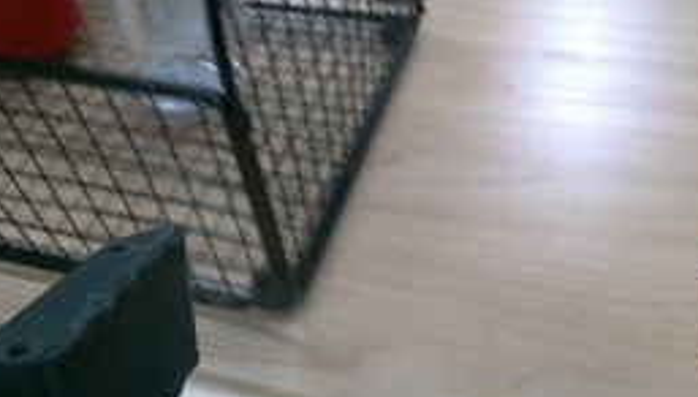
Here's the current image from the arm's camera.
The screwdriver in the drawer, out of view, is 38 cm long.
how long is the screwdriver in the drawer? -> 38 cm
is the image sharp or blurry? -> blurry
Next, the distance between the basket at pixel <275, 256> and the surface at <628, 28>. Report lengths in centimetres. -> 26.2 centimetres
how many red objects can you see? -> one
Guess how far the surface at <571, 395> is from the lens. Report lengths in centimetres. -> 18.6 centimetres
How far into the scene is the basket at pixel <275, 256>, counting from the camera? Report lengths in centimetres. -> 19.1 centimetres
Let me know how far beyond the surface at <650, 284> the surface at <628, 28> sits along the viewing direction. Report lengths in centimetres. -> 12.1 centimetres
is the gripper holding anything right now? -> no, nothing visible in its grip
